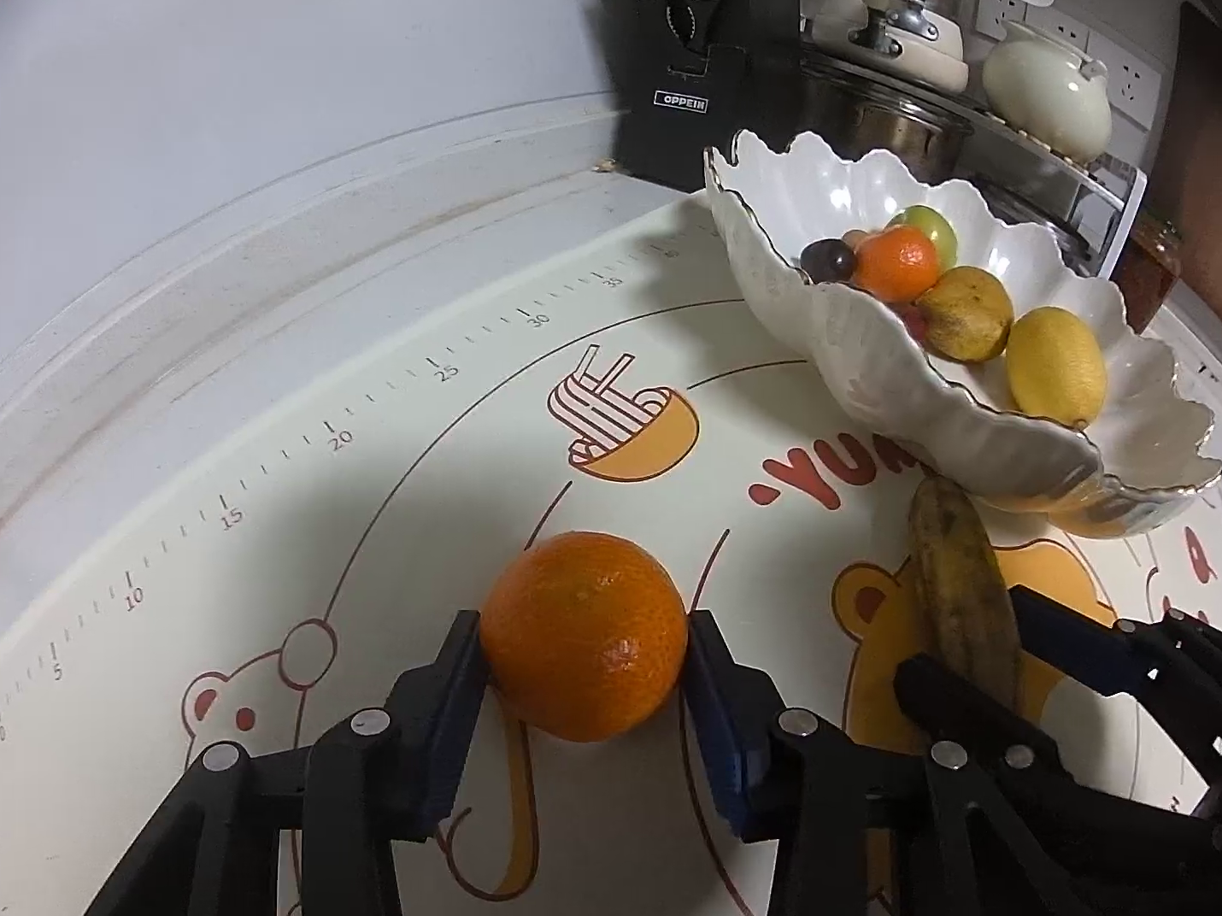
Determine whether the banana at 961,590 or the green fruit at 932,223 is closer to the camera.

The banana.

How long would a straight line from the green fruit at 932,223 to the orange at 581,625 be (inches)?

approx 11.4 inches

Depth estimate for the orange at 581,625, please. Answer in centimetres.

9.7 centimetres.

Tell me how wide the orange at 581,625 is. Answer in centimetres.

Maybe 4.2 centimetres.

